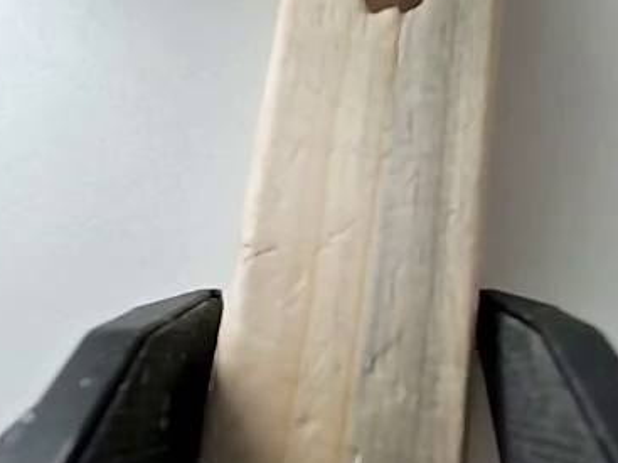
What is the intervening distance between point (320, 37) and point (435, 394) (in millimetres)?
66

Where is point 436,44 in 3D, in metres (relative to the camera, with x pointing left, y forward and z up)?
(-0.023, 0.092, 0.033)

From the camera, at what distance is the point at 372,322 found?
0.258 ft

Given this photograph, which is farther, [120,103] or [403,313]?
[120,103]

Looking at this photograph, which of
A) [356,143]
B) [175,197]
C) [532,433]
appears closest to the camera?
[532,433]

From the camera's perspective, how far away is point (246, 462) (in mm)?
74

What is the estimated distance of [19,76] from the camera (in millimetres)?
127

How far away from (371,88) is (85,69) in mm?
70

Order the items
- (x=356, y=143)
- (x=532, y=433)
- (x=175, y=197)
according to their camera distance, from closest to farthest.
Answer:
(x=532, y=433) → (x=356, y=143) → (x=175, y=197)

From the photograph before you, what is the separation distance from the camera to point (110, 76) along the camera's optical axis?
12.4cm

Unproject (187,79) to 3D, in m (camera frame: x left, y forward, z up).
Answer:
(0.027, 0.122, 0.034)

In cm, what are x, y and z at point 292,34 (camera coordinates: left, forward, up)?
(0.3, 9.8, 3.6)

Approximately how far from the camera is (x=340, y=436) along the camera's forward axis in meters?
0.073

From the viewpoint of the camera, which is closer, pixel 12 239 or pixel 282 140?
pixel 282 140

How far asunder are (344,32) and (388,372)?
61mm

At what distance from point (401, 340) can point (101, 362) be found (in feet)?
0.137

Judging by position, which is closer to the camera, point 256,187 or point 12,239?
point 256,187

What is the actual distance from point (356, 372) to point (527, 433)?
0.085 ft

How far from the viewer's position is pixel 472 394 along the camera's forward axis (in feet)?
0.273

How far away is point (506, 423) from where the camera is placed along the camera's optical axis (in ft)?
0.240

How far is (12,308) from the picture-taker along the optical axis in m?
0.109

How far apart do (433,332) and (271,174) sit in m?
0.038

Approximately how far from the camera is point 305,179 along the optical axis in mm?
89
